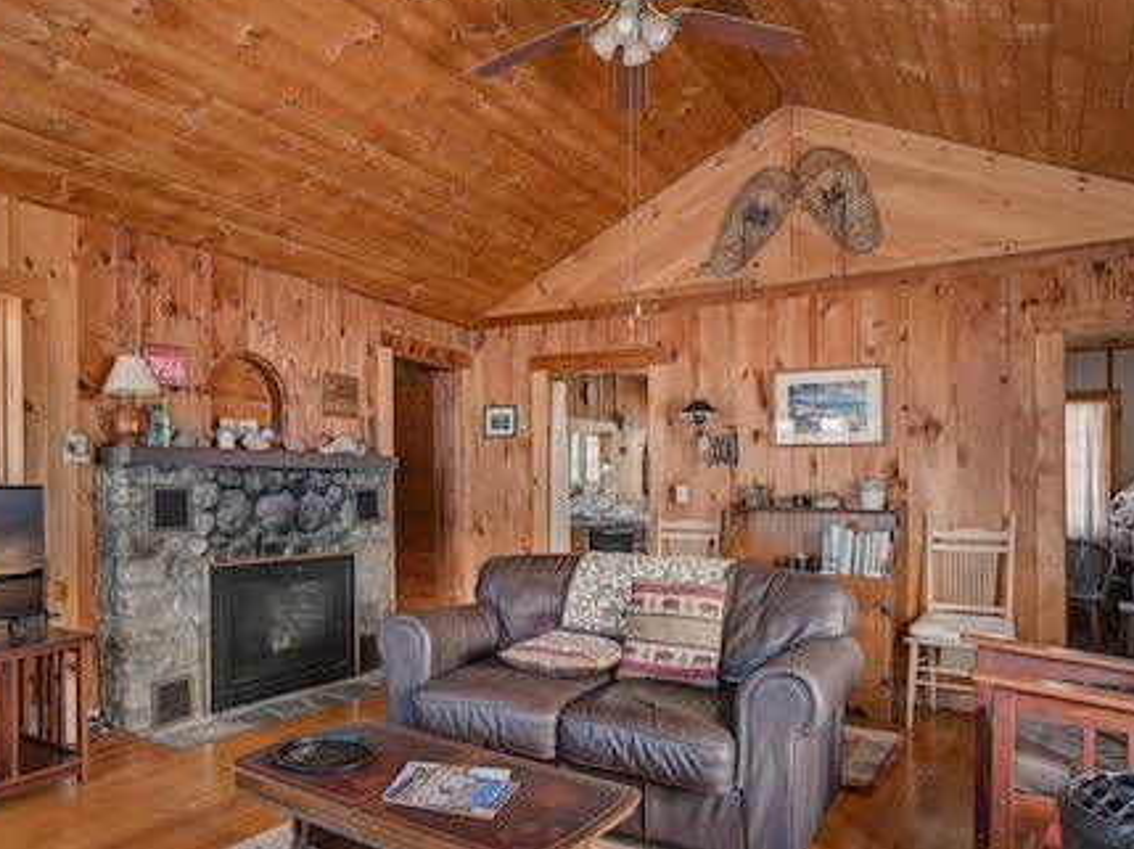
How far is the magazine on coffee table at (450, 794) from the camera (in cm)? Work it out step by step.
Opposite edges: (392, 780), (512, 795)
True size ≈ 31.6 cm
Apparent size = √((512 − 392)² + (795 − 780)²) = 121 px
Focal length ≈ 830 px
Distance from the camera = focal length × true size / apparent size = 830 × 31.6 / 121 = 216.8 cm
